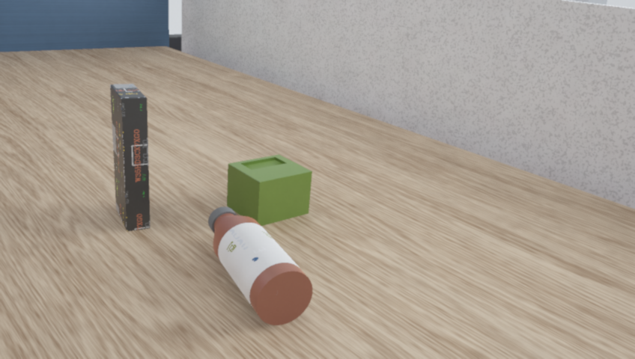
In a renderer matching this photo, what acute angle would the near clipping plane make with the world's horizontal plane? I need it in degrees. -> 69
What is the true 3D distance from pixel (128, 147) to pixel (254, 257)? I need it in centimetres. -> 19.4
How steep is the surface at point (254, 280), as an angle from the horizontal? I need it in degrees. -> 60
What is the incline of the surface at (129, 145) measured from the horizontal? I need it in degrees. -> 90
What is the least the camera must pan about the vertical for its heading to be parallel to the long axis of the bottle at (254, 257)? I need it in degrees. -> 30
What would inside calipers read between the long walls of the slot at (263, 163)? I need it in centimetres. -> 2.5
